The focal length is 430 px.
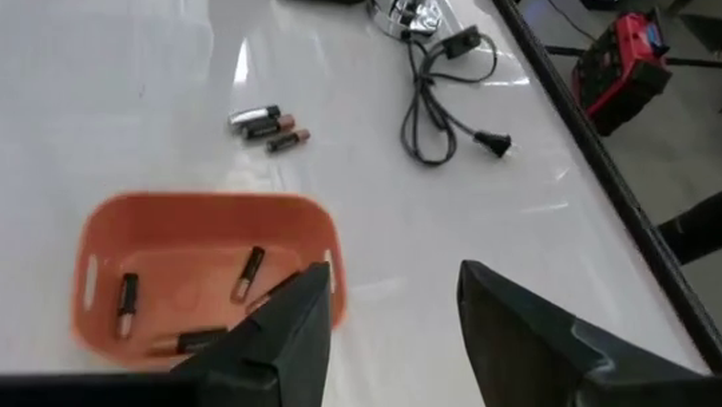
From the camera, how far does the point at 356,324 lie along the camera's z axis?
0.330 meters

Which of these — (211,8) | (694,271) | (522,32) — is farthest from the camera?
(694,271)

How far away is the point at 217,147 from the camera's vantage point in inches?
14.79

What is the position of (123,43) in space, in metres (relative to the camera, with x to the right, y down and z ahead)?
(-0.221, -0.148, 0.407)

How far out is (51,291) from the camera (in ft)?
0.916

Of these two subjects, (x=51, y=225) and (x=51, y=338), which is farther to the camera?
(x=51, y=225)

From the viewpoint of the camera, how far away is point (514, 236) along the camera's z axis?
1.398 ft

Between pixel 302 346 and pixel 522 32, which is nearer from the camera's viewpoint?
pixel 302 346

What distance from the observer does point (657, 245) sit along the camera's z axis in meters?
0.462

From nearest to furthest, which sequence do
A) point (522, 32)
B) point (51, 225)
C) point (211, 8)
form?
1. point (51, 225)
2. point (211, 8)
3. point (522, 32)

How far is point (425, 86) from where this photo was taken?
481 millimetres

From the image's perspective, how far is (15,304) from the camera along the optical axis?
0.269 m

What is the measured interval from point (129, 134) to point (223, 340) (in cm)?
34.4

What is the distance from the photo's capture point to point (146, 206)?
27.7 cm

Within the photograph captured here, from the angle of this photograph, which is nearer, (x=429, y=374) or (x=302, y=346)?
(x=302, y=346)

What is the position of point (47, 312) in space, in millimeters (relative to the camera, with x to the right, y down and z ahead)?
(-198, 69, 272)

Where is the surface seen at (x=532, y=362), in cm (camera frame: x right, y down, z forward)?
(2.9, 2.7, 7.2)

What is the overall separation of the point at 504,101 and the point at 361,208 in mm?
266

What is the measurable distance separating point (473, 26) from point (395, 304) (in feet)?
1.269

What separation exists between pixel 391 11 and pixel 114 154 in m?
0.364

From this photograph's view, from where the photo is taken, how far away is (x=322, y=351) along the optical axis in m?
0.088

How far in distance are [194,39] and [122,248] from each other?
0.804 ft

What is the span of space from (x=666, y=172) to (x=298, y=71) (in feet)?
7.336
